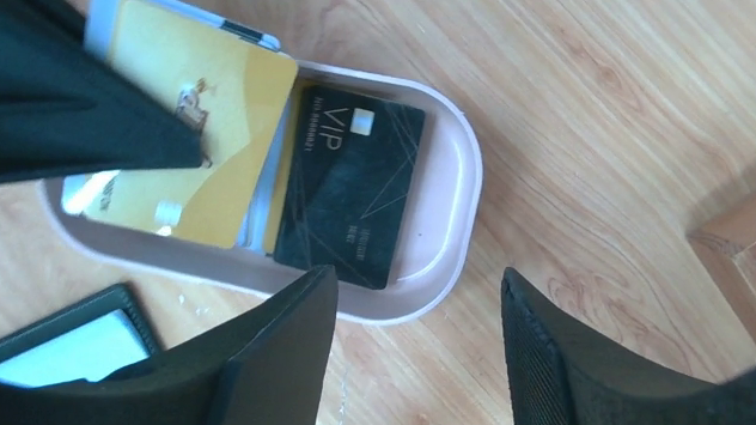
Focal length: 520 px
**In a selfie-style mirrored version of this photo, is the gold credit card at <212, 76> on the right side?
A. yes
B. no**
A

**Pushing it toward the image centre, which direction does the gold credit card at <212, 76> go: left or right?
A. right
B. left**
A

